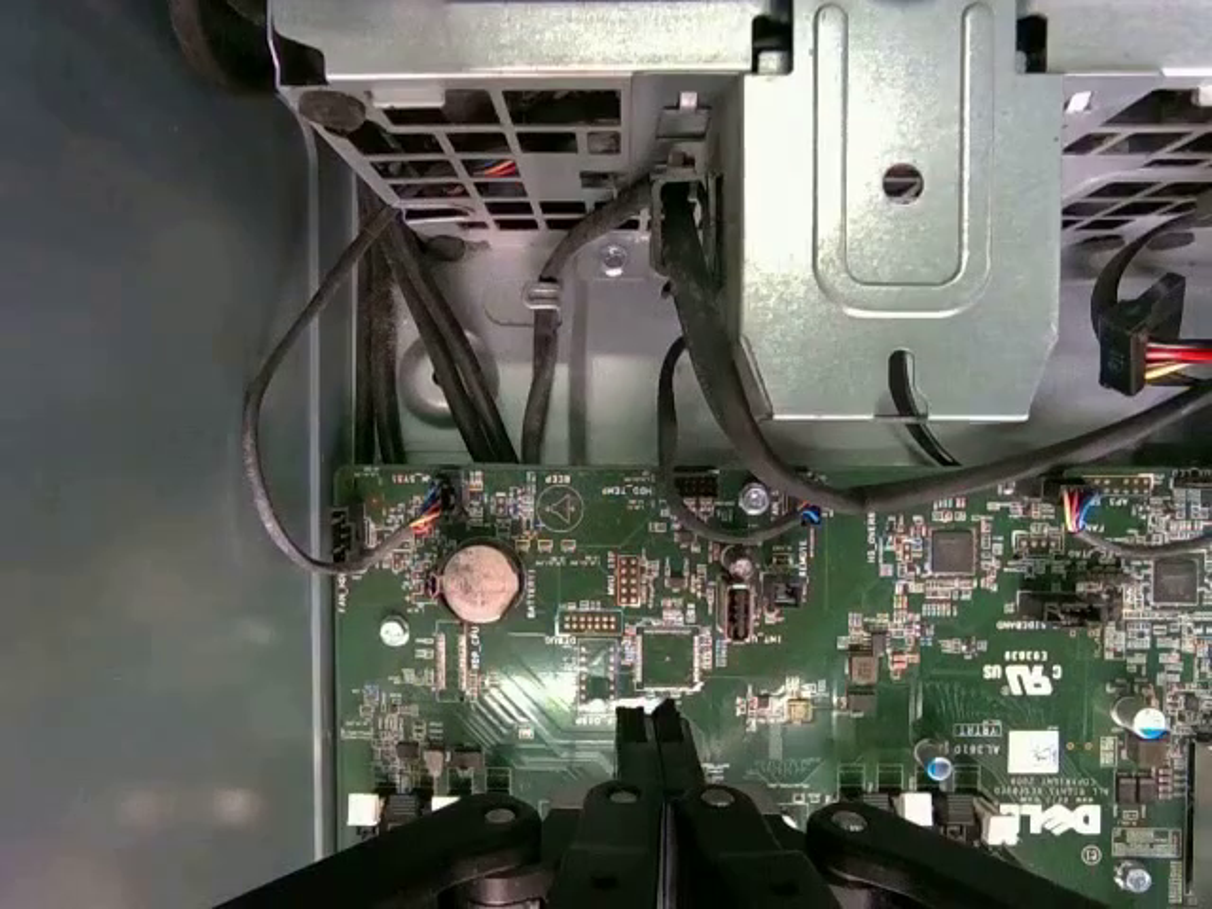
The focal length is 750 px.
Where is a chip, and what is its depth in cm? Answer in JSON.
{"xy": [1176, 576], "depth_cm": 19.2}
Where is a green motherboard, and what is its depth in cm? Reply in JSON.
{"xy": [847, 654], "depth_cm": 19.5}
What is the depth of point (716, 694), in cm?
19.6
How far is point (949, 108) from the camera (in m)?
0.111
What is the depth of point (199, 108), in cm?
13.5
